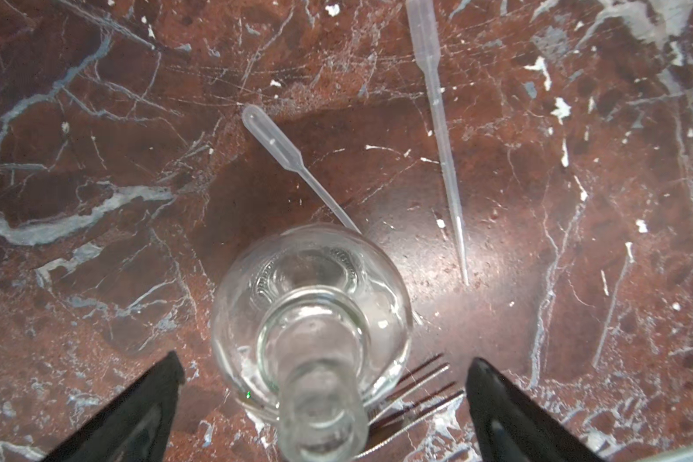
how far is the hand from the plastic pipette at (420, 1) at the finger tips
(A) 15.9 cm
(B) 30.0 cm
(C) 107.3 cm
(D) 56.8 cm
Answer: A
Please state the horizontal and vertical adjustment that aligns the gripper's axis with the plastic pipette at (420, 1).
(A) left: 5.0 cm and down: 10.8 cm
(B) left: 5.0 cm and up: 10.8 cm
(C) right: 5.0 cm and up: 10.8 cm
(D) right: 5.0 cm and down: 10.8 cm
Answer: C
